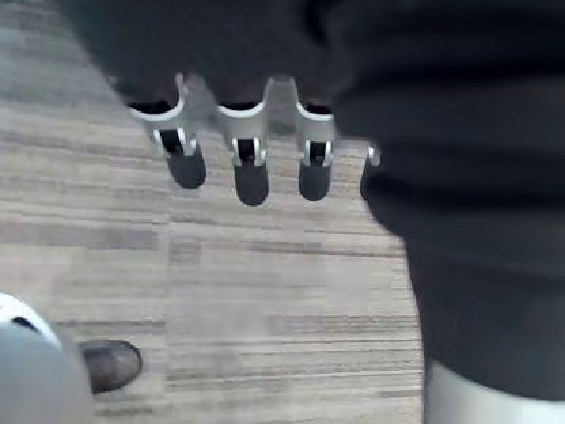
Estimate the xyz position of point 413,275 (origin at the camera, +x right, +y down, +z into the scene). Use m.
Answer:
(0.022, 0.011, 0.067)

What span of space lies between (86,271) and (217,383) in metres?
0.217

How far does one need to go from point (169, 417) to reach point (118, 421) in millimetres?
57

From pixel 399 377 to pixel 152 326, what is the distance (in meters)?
0.361

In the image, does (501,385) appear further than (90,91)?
No

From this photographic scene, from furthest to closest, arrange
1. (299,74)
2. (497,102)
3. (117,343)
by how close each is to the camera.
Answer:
(117,343), (299,74), (497,102)

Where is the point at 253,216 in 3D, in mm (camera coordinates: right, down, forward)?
(-41, 8, 585)

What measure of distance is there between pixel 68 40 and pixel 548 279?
2.095 ft

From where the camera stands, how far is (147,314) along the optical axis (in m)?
0.514

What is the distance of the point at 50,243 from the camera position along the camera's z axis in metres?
0.499

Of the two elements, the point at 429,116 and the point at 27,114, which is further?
the point at 27,114

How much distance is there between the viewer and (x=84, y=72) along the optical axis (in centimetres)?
55.7

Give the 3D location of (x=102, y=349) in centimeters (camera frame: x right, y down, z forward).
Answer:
(-20.6, 15.9, 46.2)

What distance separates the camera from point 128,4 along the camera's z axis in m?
0.077

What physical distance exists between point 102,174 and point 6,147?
0.107 metres

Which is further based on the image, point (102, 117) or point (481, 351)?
point (102, 117)

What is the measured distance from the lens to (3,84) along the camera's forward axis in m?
0.522

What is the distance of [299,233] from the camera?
59.9 cm

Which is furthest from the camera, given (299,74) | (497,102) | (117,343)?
(117,343)

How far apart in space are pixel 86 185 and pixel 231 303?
23.8cm

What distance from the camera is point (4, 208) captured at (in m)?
0.493

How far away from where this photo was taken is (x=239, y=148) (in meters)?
0.182

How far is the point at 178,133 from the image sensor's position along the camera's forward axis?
0.153 m
